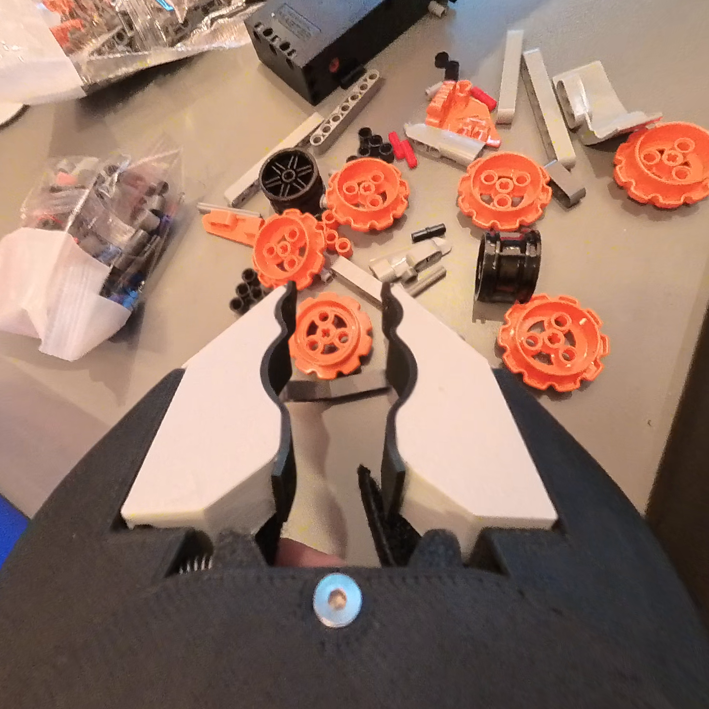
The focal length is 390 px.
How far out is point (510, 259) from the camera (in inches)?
5.95

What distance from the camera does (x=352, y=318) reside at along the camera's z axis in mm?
173

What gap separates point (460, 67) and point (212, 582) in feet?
0.834

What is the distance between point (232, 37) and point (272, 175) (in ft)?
0.377

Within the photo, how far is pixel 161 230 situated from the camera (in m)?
0.202

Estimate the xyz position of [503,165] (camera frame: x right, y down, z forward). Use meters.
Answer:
(0.070, -0.091, 0.180)

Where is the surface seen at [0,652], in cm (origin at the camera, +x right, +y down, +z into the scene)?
(-4.4, 3.6, 4.9)

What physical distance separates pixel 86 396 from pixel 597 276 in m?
0.253

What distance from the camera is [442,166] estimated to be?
19.4 cm

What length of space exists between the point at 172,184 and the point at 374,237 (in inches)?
4.33

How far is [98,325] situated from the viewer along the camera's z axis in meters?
0.175

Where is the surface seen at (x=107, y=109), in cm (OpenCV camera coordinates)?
(-16.4, -16.5, 24.2)

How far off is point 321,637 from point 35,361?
0.238m

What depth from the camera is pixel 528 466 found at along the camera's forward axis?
0.240ft

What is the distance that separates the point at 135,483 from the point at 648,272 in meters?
0.200

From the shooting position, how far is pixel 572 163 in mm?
178

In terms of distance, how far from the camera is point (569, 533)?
0.064 metres

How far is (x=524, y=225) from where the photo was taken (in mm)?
179
